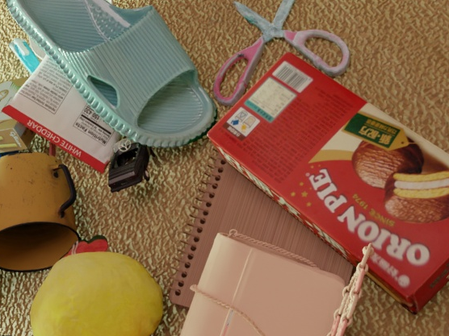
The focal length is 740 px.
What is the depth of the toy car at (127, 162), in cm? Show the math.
Opposite edges: (125, 138), (125, 188)
True size ≈ 5.3 cm
Size in pixels = 188 - 138 = 50 px
Distance from the camera = focal length * true size / size in pixels = 740 * 5.3 / 50 = 78.4 cm
